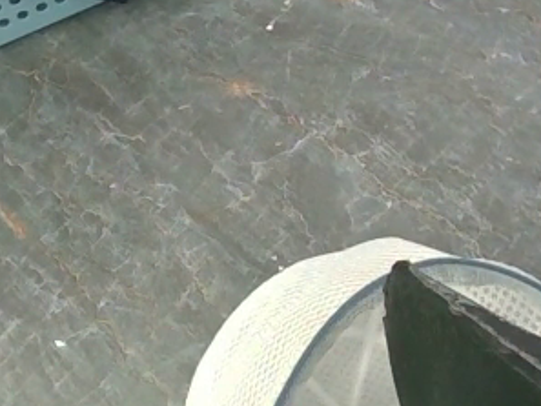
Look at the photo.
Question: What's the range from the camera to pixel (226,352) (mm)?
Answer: 356 millimetres.

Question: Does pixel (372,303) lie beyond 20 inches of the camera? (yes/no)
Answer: No.

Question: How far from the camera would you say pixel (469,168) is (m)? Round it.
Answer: 0.47 metres.

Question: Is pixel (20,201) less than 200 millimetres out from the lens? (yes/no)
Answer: No.

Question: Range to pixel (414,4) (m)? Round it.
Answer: 0.54 metres.

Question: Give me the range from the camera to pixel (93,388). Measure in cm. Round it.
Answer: 42 centimetres.

